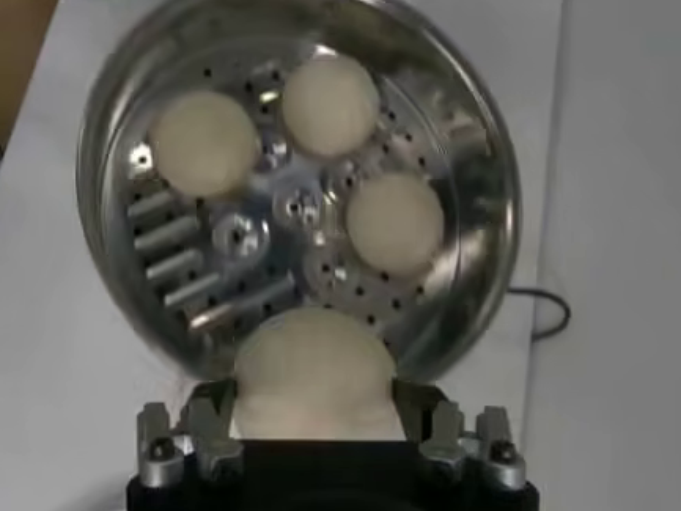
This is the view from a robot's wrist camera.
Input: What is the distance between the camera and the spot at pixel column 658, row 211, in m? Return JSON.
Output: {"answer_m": 0.685}
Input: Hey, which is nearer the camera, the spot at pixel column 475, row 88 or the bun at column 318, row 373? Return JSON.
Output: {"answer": "bun at column 318, row 373"}
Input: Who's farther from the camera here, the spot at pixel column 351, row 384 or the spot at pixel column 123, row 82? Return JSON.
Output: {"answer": "spot at pixel column 123, row 82"}
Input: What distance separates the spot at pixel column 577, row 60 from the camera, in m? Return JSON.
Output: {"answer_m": 0.689}
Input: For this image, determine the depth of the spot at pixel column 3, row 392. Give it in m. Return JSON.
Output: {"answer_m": 0.429}
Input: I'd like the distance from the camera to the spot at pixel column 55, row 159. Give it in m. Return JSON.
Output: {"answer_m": 0.484}
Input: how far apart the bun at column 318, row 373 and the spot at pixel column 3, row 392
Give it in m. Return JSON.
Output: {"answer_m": 0.359}
